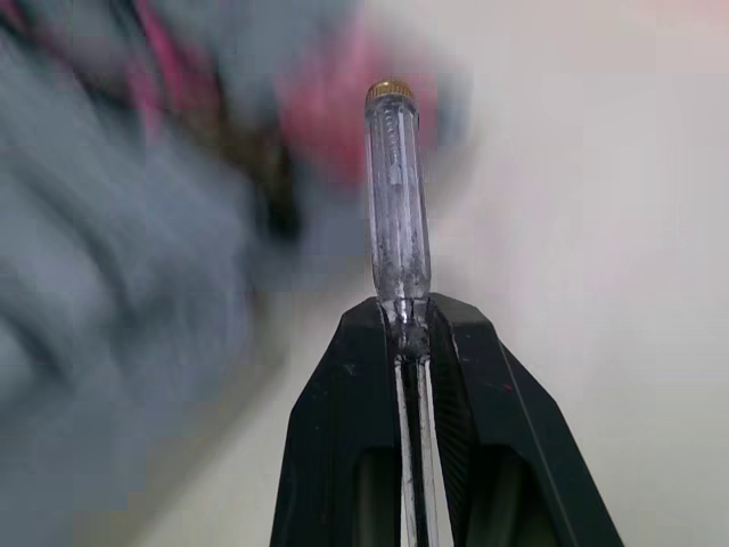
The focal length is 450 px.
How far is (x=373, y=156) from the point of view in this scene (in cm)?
10.4

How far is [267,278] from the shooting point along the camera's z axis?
151mm

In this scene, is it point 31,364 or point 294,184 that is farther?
point 294,184

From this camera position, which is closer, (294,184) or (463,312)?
(463,312)

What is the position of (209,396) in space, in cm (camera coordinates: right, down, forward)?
(-4.6, 3.6, 13.4)

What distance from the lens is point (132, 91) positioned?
0.565 feet

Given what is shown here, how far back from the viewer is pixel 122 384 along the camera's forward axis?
13.3 centimetres

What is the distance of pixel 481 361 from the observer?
0.068 meters

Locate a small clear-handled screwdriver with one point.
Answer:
(395, 194)

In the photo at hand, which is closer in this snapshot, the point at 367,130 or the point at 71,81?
the point at 367,130

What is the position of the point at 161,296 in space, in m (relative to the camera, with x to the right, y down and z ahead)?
(-0.064, 0.007, 0.143)

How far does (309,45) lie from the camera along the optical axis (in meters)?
0.199

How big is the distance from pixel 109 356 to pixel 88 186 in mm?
60

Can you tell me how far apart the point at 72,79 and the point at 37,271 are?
3.18 inches

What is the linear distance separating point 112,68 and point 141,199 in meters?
0.064

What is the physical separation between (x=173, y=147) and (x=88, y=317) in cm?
6.7

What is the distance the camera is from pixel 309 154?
0.574 ft

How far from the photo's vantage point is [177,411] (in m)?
0.131
